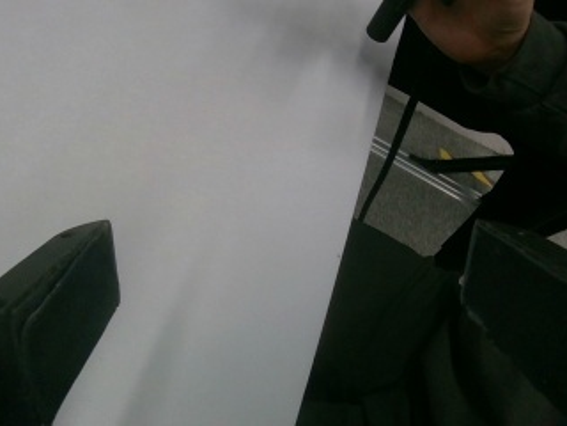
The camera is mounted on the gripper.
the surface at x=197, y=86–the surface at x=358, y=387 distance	32.3 cm
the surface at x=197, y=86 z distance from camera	28.7 cm
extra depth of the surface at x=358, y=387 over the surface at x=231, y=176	13.3 cm
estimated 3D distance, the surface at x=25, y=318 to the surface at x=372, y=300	38.4 cm
